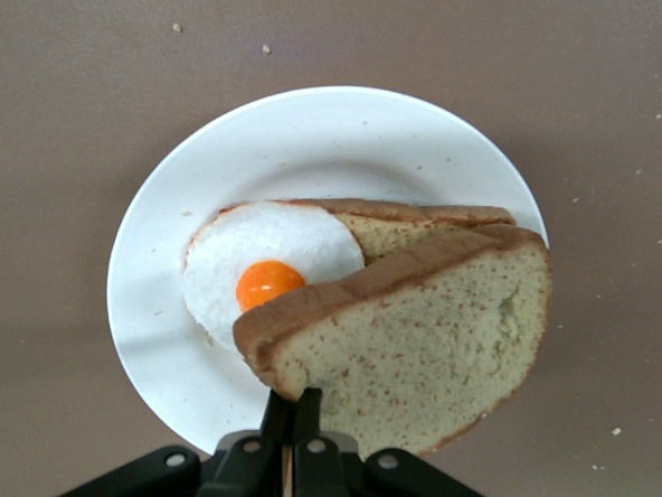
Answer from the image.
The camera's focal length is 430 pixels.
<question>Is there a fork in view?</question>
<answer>No, there is no fork in view.</answer>
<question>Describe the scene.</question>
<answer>A white plate sits on a brown surface with a fried egg resting on a slice of bread. A black gripper at the bottom has a second slice of bread at its tips, partly covering the egg and the other slice. Small crumbs are scattered on the plate and the surface around it.</answer>
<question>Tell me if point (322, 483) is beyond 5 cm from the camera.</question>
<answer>Yes.</answer>
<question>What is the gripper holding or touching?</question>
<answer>The gripper appears to be holding a slice of bread by its edge.</answer>
